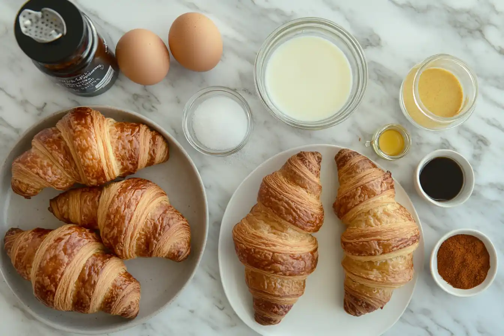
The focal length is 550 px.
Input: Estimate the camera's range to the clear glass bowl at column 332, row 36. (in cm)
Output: 50.6 centimeters
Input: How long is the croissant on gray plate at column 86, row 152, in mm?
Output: 128 millimeters
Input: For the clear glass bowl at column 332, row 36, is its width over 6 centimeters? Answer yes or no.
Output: yes
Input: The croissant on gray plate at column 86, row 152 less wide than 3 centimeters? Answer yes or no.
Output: no
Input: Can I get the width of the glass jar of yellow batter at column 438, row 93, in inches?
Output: 2.6 inches
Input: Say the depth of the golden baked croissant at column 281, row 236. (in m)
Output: 0.469 meters
